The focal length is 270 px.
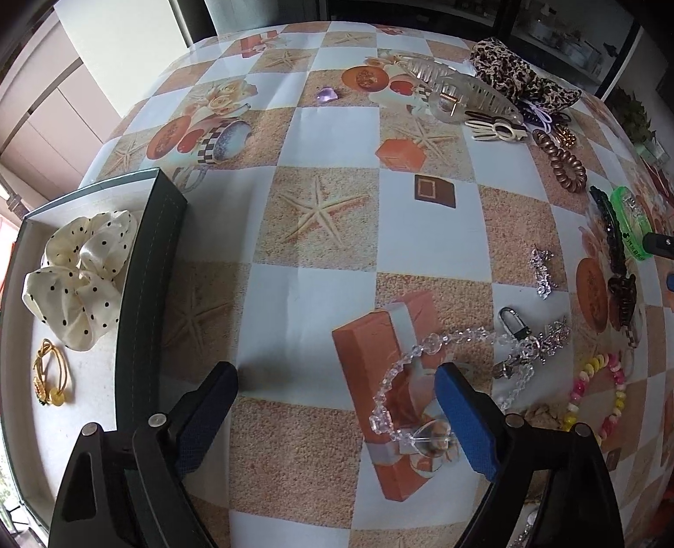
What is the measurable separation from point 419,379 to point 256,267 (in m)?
0.096

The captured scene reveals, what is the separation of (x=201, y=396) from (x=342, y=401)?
0.201ft

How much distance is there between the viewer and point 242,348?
0.119 m

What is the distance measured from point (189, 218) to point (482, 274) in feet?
0.565

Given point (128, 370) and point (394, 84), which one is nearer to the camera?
point (128, 370)

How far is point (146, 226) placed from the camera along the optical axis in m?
0.107

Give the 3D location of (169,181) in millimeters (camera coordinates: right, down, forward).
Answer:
(-94, -53, 124)

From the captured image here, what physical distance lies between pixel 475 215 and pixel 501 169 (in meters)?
0.054

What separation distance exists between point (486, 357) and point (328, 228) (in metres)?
0.105

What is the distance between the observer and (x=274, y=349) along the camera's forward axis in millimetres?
119

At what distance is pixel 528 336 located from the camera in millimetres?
109

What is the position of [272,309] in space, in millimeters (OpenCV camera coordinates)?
(-31, 17, 126)

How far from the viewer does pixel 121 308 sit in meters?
0.090

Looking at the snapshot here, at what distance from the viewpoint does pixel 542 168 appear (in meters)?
0.156

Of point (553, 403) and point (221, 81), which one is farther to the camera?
point (221, 81)

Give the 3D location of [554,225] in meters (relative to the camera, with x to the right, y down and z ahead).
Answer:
(0.150, -0.036, 0.138)

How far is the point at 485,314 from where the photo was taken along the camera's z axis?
12.1 cm

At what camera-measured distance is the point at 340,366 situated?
4.56 inches

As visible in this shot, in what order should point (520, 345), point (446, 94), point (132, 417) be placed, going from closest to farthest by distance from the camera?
point (132, 417)
point (520, 345)
point (446, 94)

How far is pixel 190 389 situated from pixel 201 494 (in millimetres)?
61

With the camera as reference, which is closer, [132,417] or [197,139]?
[132,417]

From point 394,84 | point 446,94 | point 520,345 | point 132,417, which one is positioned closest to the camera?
point 132,417

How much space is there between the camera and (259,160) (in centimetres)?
15.8
